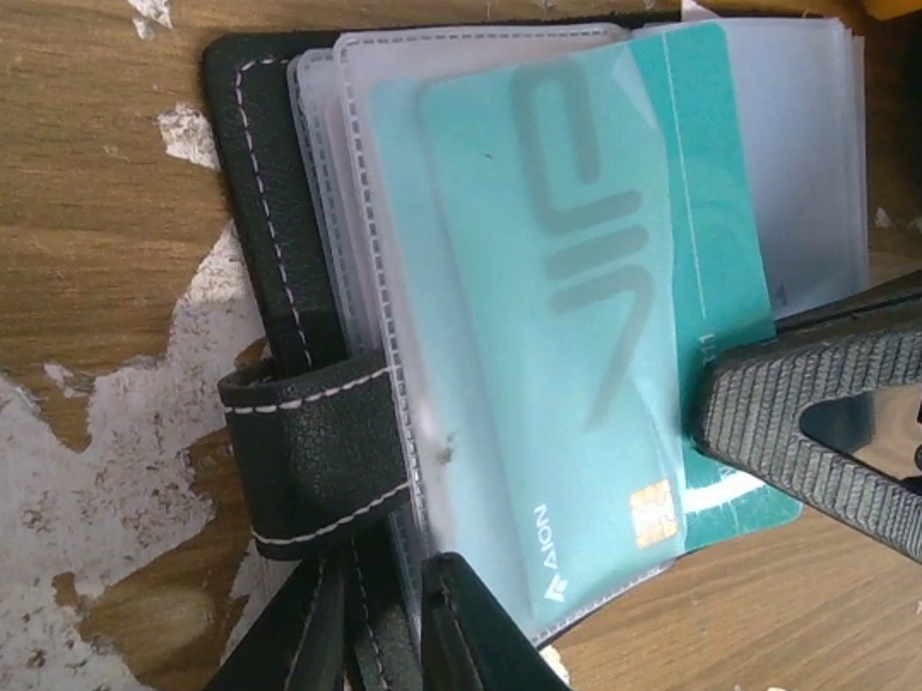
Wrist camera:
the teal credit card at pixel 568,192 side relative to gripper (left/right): Right
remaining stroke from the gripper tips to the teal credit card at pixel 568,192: 0.025 m
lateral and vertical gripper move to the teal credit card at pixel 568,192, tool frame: Right 0.027 m / up 0.052 m
